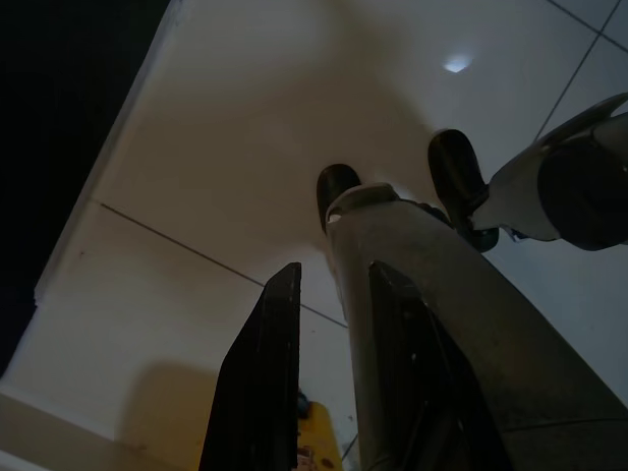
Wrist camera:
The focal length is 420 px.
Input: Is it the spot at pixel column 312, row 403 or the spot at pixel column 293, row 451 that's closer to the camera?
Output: spot at pixel column 293, row 451
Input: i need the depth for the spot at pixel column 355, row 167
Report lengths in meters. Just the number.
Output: 0.598
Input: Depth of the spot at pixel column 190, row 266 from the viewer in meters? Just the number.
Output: 0.599
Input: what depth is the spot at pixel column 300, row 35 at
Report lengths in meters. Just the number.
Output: 0.559
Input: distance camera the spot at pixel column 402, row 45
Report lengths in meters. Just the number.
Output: 0.577
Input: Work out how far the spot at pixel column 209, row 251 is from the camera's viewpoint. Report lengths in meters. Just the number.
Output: 0.598
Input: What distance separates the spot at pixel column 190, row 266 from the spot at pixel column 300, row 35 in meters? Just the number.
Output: 0.355
